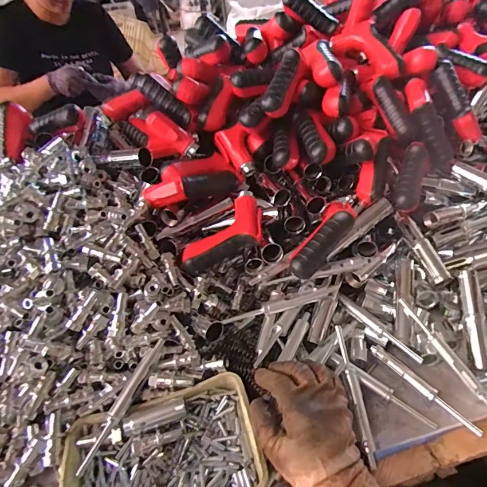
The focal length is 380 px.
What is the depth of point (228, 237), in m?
0.514
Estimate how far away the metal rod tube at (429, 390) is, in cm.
46.4
